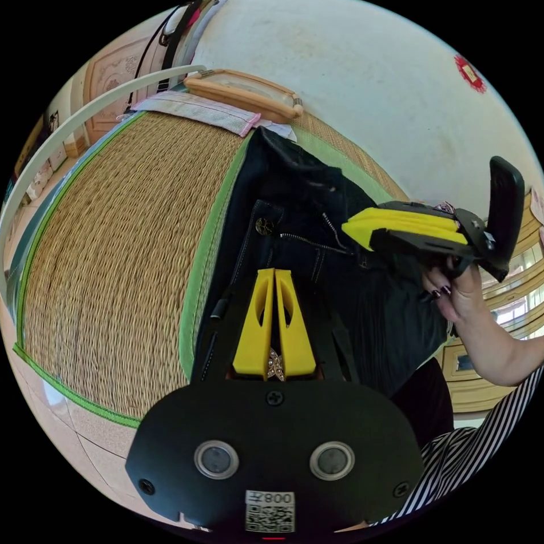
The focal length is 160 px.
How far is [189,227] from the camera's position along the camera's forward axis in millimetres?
198

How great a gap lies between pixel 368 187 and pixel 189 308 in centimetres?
72.8

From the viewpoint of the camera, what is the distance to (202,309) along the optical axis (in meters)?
0.175

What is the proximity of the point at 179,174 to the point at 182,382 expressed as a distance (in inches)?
11.84

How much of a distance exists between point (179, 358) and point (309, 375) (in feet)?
0.507

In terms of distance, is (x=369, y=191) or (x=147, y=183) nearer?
(x=147, y=183)

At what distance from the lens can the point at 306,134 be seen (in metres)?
0.462

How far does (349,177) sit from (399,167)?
742 mm

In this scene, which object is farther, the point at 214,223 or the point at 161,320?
the point at 214,223

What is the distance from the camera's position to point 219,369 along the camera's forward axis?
0.194ft

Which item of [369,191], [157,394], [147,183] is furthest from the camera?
[369,191]

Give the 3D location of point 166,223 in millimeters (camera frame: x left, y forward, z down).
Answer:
(143, 186, -66)

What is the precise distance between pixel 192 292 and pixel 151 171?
22.2cm

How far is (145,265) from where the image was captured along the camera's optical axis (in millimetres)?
160

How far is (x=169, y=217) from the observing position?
0.625ft

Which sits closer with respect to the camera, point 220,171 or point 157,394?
point 157,394

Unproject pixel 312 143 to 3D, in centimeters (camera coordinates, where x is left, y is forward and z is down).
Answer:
(-13.9, 44.8, -44.7)

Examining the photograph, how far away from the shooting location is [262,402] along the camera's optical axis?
45 millimetres

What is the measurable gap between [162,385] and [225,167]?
1.142ft

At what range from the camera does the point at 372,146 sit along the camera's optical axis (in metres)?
0.681

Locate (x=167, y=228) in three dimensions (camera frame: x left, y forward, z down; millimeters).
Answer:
(140, 185, -59)

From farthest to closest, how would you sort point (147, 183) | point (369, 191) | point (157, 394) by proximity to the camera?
point (369, 191) > point (147, 183) > point (157, 394)

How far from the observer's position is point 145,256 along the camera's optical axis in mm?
162
